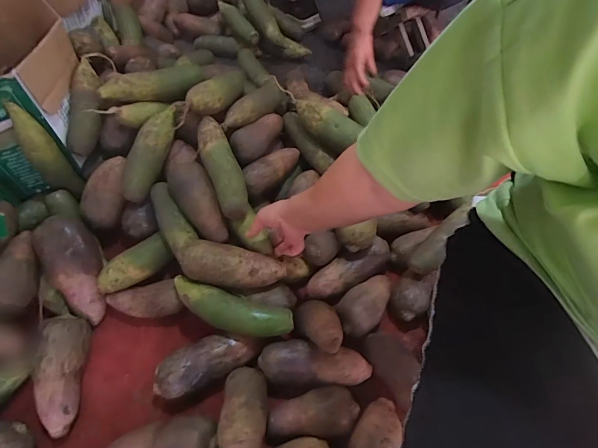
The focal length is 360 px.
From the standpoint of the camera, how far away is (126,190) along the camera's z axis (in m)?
0.670

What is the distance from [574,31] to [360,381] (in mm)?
517

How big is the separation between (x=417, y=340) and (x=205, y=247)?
15.69 inches

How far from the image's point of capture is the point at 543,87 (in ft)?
0.576

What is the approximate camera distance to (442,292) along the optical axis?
36.5cm

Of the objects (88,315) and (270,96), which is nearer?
(88,315)

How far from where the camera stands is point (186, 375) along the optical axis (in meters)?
0.546

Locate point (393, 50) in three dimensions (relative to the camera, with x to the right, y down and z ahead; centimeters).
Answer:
(28.6, -52.8, 110.1)

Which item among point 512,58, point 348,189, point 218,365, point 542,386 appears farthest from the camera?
point 218,365

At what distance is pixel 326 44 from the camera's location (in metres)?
1.135

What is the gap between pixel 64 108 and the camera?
691 millimetres

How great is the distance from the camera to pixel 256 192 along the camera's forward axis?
27.45 inches

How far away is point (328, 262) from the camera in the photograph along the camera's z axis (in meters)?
0.666

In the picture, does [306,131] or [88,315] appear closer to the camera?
[88,315]

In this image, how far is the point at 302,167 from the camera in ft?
2.692

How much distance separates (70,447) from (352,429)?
41.1cm

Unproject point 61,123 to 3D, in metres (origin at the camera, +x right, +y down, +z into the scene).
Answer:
(-0.452, -0.191, 0.689)

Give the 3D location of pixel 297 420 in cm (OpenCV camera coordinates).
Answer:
(-0.2, 28.5, 52.5)

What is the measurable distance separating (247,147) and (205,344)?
1.204ft

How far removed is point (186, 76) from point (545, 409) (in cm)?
80.3

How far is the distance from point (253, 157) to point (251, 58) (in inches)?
18.81

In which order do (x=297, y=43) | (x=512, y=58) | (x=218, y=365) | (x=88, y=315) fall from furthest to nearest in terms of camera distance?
(x=297, y=43)
(x=88, y=315)
(x=218, y=365)
(x=512, y=58)
